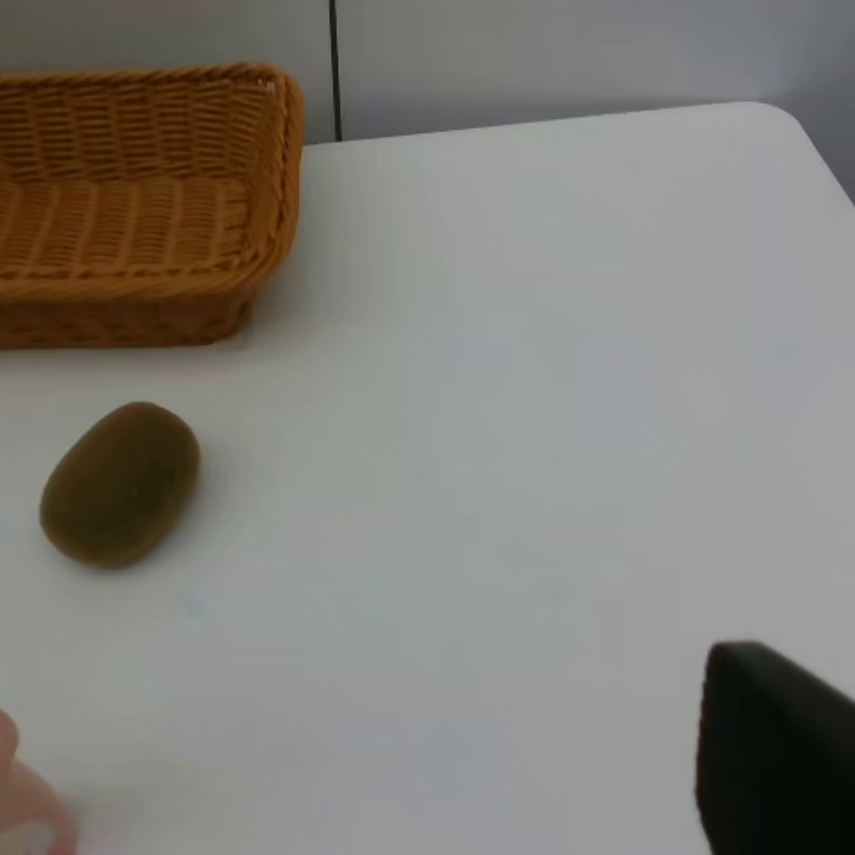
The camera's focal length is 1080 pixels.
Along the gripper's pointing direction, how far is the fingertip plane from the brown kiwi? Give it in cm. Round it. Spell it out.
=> thirty-one centimetres
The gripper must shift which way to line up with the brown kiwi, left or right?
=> left
